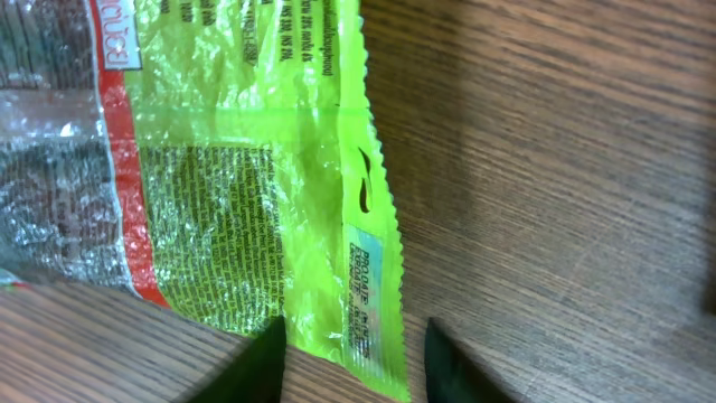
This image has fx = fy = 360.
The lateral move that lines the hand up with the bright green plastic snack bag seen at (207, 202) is 0.040 m to the left.
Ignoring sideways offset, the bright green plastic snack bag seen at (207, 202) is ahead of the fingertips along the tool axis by 0.018 m.
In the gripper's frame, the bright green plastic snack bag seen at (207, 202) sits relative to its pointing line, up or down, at 0.030 m up.
